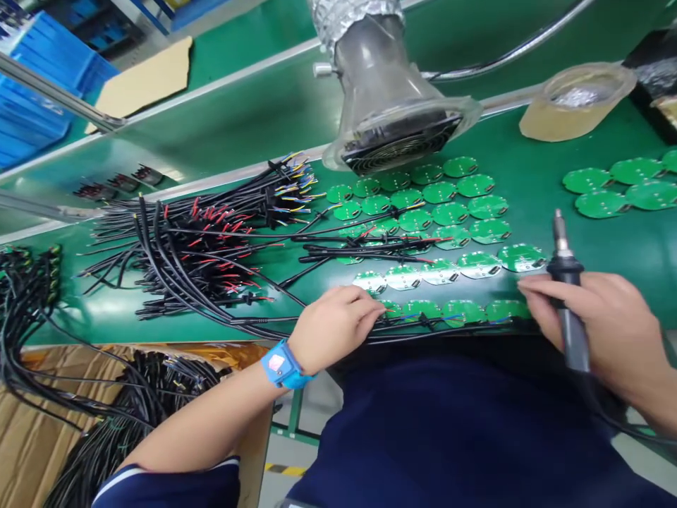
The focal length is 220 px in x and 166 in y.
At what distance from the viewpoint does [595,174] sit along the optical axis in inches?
9.95

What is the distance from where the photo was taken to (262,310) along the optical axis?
0.36 meters

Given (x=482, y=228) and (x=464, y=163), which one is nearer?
(x=482, y=228)

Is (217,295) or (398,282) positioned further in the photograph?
(217,295)

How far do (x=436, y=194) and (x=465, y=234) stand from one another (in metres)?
0.09

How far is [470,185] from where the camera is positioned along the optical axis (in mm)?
298

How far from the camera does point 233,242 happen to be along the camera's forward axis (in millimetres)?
361

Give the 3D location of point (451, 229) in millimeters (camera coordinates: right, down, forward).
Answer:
(146, -42, 285)

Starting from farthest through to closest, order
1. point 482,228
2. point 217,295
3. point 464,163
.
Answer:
point 217,295, point 464,163, point 482,228

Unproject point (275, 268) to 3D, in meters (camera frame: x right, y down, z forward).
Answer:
(-0.102, 0.032, 0.363)

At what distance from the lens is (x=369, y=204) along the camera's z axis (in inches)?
13.28

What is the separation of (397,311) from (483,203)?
0.21 metres

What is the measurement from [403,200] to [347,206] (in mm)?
85

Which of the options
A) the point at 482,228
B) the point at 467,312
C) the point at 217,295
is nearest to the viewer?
the point at 467,312

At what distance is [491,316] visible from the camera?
23.8cm

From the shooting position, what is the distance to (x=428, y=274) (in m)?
0.27

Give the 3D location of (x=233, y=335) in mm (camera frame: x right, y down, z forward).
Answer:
(-238, 247, 503)

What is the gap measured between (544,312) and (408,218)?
0.659 feet

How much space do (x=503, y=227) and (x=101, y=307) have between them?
884mm

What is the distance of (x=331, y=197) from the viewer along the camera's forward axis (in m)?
0.36

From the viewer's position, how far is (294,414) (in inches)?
34.33

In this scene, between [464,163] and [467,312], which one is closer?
[467,312]

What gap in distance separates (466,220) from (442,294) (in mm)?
130
